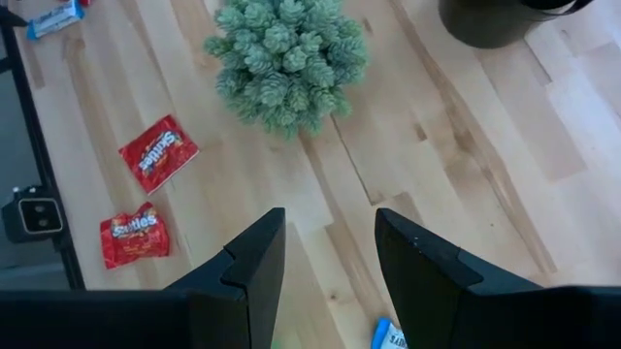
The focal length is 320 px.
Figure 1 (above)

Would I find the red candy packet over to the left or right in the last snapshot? Left
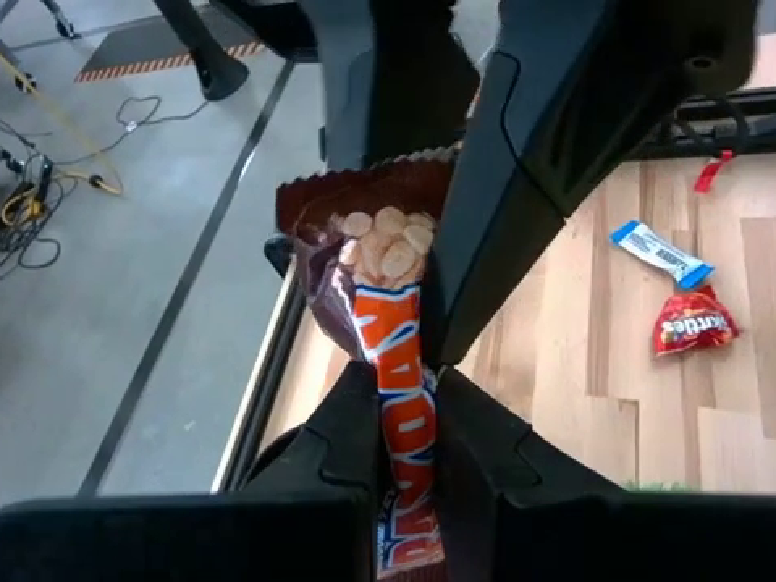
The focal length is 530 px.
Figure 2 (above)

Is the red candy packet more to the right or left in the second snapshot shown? Right
